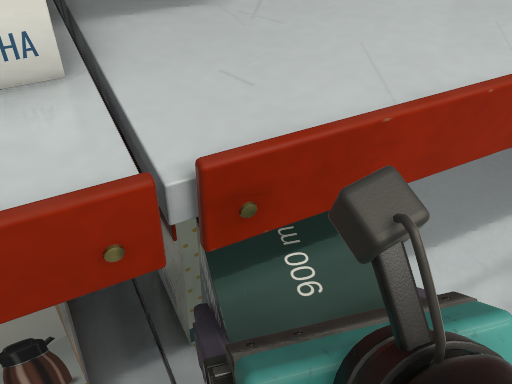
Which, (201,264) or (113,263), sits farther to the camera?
(201,264)

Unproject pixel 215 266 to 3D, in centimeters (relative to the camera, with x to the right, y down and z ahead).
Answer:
(-2.7, 4.9, 31.4)

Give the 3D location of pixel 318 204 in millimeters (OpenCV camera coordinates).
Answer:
(33, 7, 256)

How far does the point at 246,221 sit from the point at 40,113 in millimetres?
123

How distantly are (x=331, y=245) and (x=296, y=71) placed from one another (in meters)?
0.120

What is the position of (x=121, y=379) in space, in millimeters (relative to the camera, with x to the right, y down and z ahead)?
(-172, 240, 612)

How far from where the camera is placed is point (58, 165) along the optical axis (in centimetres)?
21.9

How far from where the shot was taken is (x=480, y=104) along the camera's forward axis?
0.268 metres

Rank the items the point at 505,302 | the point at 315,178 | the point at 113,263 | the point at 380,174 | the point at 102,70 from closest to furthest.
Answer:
1. the point at 380,174
2. the point at 113,263
3. the point at 315,178
4. the point at 102,70
5. the point at 505,302

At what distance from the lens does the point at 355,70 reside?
0.979ft

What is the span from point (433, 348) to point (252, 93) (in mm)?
166

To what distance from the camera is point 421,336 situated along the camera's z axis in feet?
0.554

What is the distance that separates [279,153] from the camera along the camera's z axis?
0.218 m

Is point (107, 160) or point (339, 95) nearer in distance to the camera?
point (107, 160)

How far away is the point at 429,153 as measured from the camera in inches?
10.80

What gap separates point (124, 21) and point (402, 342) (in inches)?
11.33

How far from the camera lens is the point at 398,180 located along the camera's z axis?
0.538 ft

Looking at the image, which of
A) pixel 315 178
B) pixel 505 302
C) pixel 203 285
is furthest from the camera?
pixel 505 302

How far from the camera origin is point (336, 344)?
209 mm

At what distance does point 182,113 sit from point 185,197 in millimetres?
57

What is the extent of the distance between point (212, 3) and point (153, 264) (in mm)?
236

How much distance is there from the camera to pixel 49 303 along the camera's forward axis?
0.210 metres

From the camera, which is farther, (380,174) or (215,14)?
(215,14)
